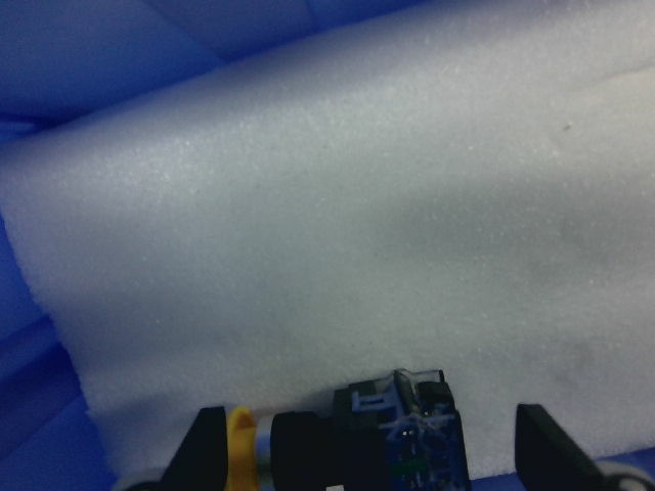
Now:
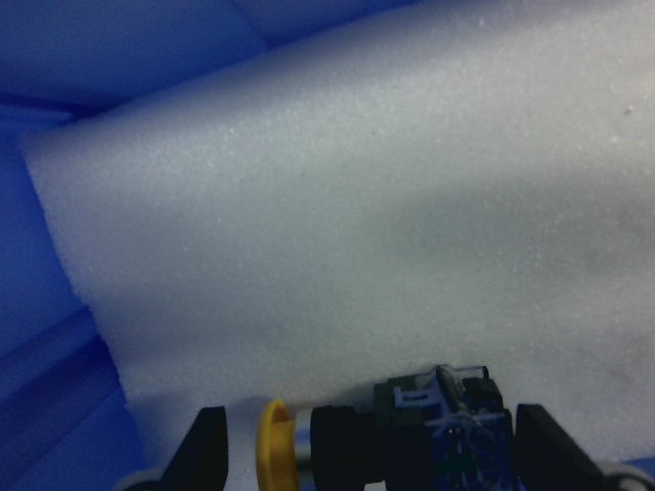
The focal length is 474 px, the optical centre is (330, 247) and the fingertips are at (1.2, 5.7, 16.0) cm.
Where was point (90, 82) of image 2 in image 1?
[47, 96]
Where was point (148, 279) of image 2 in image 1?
[108, 288]
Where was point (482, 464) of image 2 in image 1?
[434, 465]
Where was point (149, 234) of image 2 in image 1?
[108, 244]
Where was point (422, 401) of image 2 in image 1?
[378, 405]
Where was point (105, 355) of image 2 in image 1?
[67, 363]
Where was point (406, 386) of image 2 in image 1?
[365, 390]
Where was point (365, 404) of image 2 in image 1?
[323, 409]
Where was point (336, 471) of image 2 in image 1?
[294, 474]
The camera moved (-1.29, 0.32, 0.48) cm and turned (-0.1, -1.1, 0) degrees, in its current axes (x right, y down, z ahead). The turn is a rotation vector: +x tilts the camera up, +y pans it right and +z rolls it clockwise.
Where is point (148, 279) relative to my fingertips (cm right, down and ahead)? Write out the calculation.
Same point in image 1: (108, 288)
Lens distortion: small
Without the rotation = (108, 288) rotated by (0.1, 1.1, 0) degrees = (119, 287)
Disparity in x = 119 − 148 = -29 px
Pixels from centre = 119 − 330 = -211 px
Depth = (focal length × move right − pixels from centre × move ahead) ÷ disparity = (474 × (-1.29) − (-211) × 0.48) ÷ (-29) = (-611.46 − (-101.28)) ÷ (-29) = -510.18 ÷ (-29) = 17.6 cm
Right of the camera = (x − centre x) × depth ÷ focal length = (148 − 330) × 17.6 ÷ 474 = -6.8 cm
Down from the camera = (y − centre y) × depth ÷ focal length = (279 − 247) × 17.6 ÷ 474 = 1.2 cm
From the fingertips = (right, down, depth) − fingertips = (-6.8, 1.2, 17.6) − (1.2, 5.7, 16.0) = (-8.0, -4.5, 1.6) cm
Between the fingers? no
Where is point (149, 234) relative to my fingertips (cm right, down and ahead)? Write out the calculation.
Same point in image 1: (108, 244)
Lens distortion: small
Without the rotation = (108, 244) rotated by (0.1, 1.1, 0) degrees = (119, 243)
Disparity in x = 119 − 149 = -30 px
Pixels from centre = 119 − 330 = -211 px
Depth = (focal length × move right − pixels from centre × move ahead) ÷ disparity = (474 × (-1.29) − (-211) × 0.48) ÷ (-30) = (-611.46 − (-101.28)) ÷ (-30) = -510.18 ÷ (-30) = 17.0 cm
Right of the camera = (x − centre x) × depth ÷ focal length = (149 − 330) × 17.0 ÷ 474 = -6.5 cm
Down from the camera = (y − centre y) × depth ÷ focal length = (234 − 247) × 17.0 ÷ 474 = -0.5 cm
From the fingertips = (right, down, depth) − fingertips = (-6.5, -0.5, 17.0) − (1.2, 5.7, 16.0) = (-7.7, -6.2, 1.0) cm
Between the fingers? no
